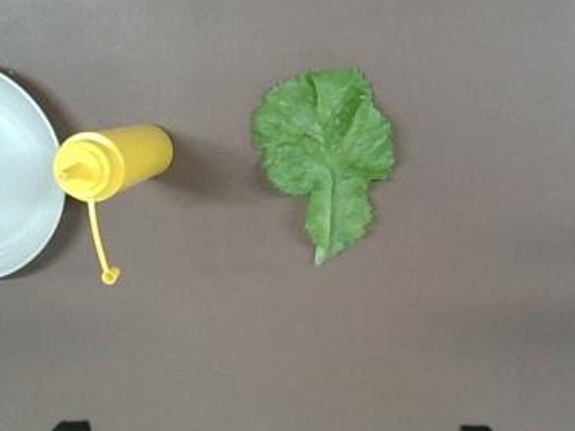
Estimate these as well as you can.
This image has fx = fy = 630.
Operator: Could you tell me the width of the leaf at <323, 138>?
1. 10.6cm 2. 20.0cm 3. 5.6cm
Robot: 1.
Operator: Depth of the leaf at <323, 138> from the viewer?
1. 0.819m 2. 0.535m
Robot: 2.
